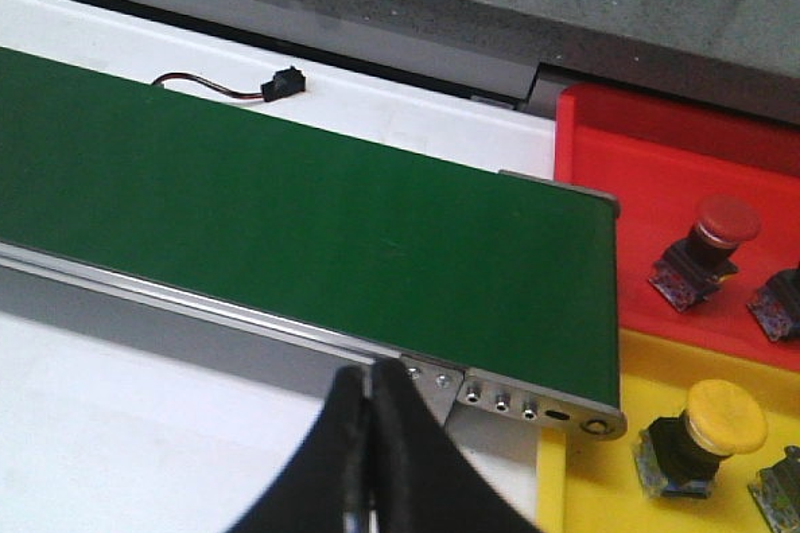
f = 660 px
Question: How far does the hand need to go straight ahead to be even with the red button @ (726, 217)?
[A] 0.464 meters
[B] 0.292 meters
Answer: [B]

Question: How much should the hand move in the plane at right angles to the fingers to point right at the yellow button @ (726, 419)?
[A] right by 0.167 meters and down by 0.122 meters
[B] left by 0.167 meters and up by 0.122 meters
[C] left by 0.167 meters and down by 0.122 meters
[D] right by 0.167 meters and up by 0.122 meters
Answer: [A]

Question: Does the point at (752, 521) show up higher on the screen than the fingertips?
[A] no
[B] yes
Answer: [A]

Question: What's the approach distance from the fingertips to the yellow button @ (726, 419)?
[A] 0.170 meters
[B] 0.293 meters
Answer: [A]

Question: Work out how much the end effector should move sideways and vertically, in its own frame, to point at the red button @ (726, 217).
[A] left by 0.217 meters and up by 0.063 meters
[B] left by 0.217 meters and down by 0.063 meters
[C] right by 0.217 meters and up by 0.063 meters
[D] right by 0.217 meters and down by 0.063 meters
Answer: [D]

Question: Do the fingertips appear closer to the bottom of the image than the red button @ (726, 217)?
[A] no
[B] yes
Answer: [B]

